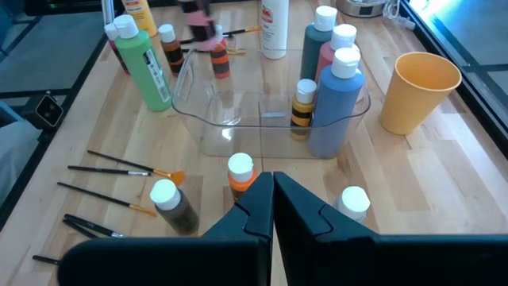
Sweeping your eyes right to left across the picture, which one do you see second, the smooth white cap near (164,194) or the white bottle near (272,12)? The smooth white cap.
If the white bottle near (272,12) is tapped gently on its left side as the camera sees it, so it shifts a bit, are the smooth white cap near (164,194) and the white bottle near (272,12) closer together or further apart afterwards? Further apart.
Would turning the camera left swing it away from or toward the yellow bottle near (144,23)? Toward.
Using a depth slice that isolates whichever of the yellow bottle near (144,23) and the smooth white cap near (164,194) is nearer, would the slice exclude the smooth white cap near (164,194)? No.
